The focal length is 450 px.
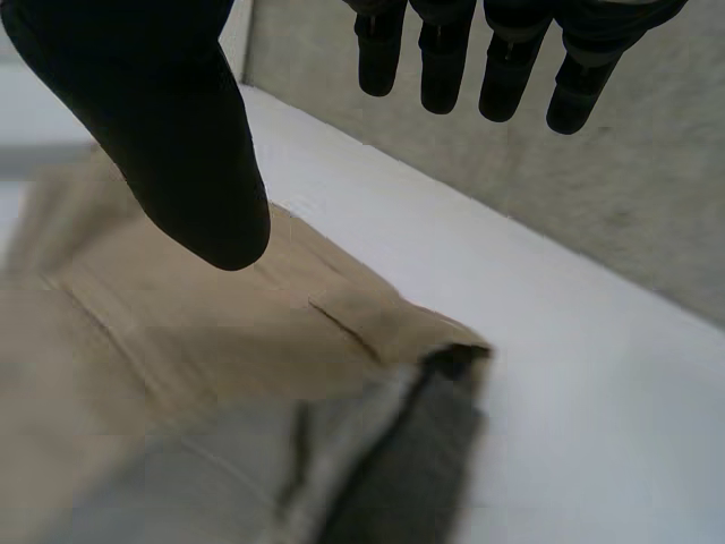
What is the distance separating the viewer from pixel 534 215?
67.9cm

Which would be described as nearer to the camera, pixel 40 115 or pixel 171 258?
pixel 171 258

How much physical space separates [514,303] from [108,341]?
1.194 feet

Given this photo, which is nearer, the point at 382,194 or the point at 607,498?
the point at 607,498

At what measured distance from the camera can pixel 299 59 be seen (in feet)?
2.848

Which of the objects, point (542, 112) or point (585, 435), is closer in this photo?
point (585, 435)

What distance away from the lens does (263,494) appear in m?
0.219

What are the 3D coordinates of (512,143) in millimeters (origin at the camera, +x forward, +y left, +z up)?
(670, -232, 188)

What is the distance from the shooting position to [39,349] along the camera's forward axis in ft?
0.812

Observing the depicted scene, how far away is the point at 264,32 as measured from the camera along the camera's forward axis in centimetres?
90.4

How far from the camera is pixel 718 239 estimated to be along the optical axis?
1.807ft

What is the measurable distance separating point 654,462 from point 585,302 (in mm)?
227

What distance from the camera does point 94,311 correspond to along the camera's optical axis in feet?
0.933

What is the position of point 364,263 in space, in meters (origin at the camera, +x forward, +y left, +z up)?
(0.434, -0.005, 0.005)

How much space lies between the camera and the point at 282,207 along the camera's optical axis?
48.2 cm

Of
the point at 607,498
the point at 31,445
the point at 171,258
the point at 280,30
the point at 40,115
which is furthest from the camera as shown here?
the point at 280,30

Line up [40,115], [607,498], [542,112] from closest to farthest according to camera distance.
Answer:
[607,498]
[40,115]
[542,112]

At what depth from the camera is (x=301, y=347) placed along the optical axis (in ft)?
1.019

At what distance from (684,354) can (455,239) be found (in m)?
0.275

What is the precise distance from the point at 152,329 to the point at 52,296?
2.77 inches

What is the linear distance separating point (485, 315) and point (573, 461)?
0.501 feet

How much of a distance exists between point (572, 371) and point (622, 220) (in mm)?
327

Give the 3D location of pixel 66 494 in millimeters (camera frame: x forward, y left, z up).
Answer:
(189, 125, -97)
